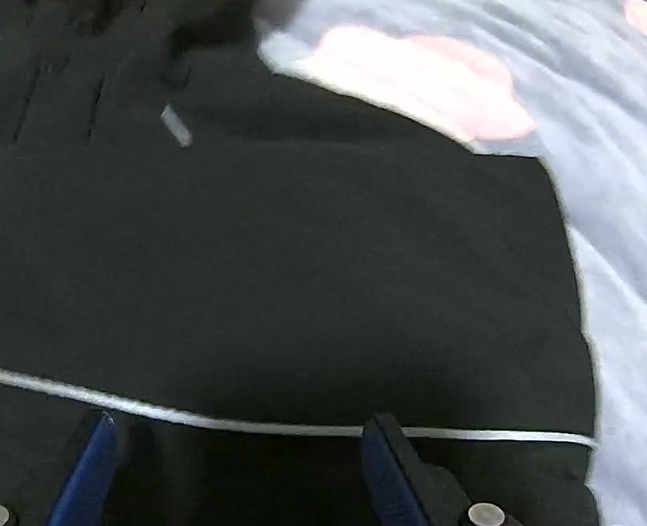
Operator: Can you measure the point at 612,42 to the point at 383,309 in cm?
Robot: 42.6 centimetres.
Operator: Can you tell how far the point at 535,150 is from the camera in cm?
Robot: 29.0 centimetres.
Operator: Of the point at 518,328 and the point at 296,156, which is a longer way from the camera?
Robot: The point at 296,156.
Operator: Based on this photo, what's the distance between the point at 518,328 and the point at 644,187 in cm?
Robot: 20.6 centimetres.
Operator: how far is the point at 296,156 from the point at 622,240 in real life
(Unit: cm)
Robot: 20.0 centimetres.
